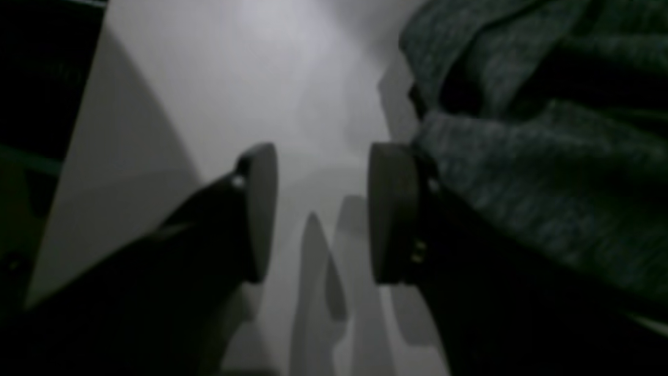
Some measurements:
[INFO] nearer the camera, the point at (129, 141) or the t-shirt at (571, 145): The t-shirt at (571, 145)
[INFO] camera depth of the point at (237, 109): 5.8 inches
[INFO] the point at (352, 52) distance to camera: 5.6 inches
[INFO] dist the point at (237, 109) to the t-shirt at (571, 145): 5.2 inches
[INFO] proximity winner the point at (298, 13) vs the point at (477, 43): The point at (477, 43)
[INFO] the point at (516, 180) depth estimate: 4.8 inches
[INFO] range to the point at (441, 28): 4.9 inches
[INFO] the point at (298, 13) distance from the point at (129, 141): 3.9 inches
